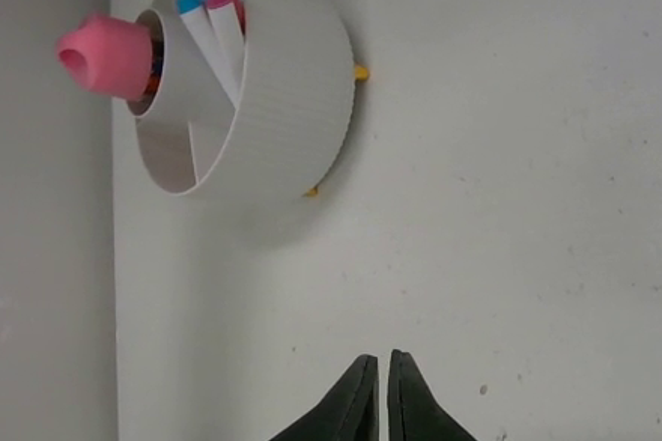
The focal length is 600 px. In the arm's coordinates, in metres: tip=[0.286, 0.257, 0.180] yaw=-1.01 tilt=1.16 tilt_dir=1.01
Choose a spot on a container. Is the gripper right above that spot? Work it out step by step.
Container: pixel (277, 91)
Where the gripper would land: (651, 352)
Error right in the image: about -0.165 m
Error up in the image: about 0.146 m
Image right, in the arm's axes = (cos(yaw), sin(yaw)) = (cos(-1.01), sin(-1.01)) = (0.532, -0.847)
Image up, in the arm's axes = (-sin(yaw), cos(yaw)) = (0.847, 0.532)
Move = error right * image right + error up * image up = -0.165 * (0.532, -0.847) + 0.146 * (0.847, 0.532) = (0.036, 0.217) m
New position = tip + move = (0.286, 0.257) + (0.036, 0.217) = (0.322, 0.474) m
Distance to move = sqrt(0.036^2 + 0.217^2) = 0.220 m
Lined up (within 0.02 m)? 0.220 >= 0.02, so no
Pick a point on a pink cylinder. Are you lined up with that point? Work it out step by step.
Pink cylinder: pixel (101, 50)
Where the gripper would land: (651, 352)
Error right in the image: about -0.217 m
Error up in the image: about 0.164 m
Image right, in the arm's axes = (cos(yaw), sin(yaw)) = (cos(-1.01), sin(-1.01)) = (0.532, -0.847)
Image up, in the arm's axes = (-sin(yaw), cos(yaw)) = (0.847, 0.532)
Move = error right * image right + error up * image up = -0.217 * (0.532, -0.847) + 0.164 * (0.847, 0.532) = (0.023, 0.271) m
New position = tip + move = (0.286, 0.257) + (0.023, 0.271) = (0.309, 0.528) m
Distance to move = sqrt(0.023^2 + 0.271^2) = 0.272 m
Lined up (within 0.02 m)? 0.272 >= 0.02, so no
